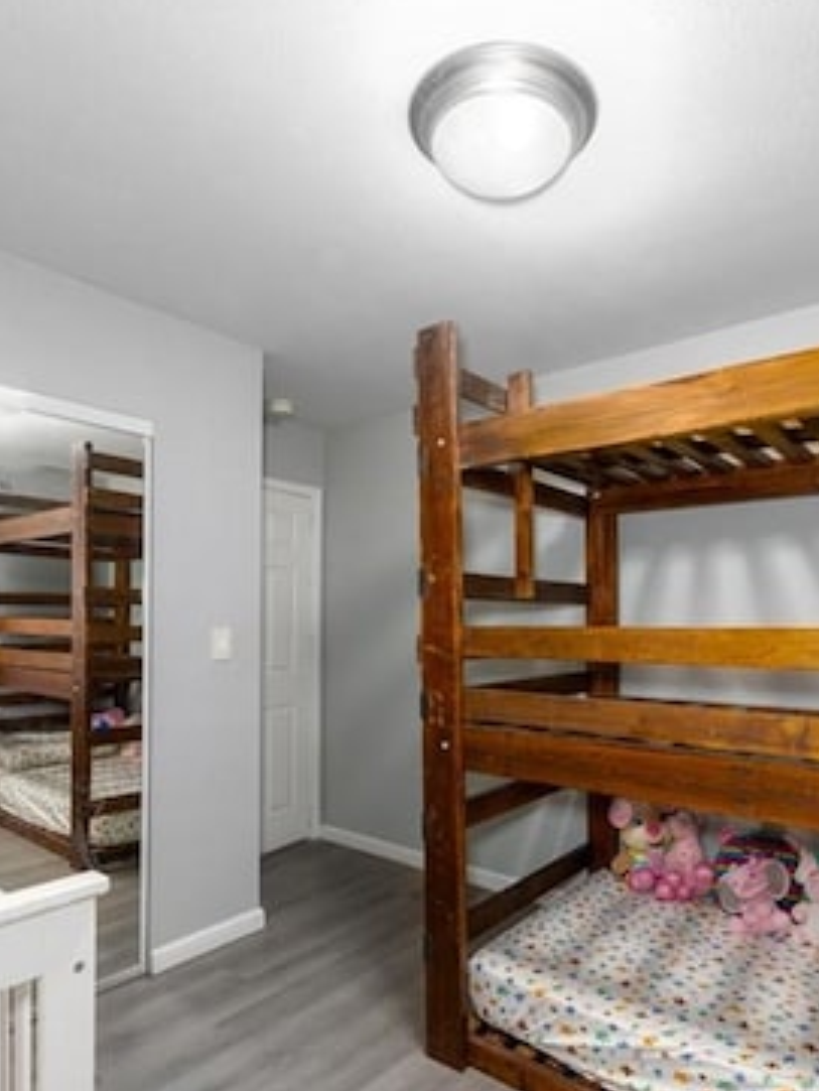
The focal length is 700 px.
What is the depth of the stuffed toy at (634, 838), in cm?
269.1
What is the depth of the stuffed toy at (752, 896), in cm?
235.4
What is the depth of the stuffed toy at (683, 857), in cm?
254.3
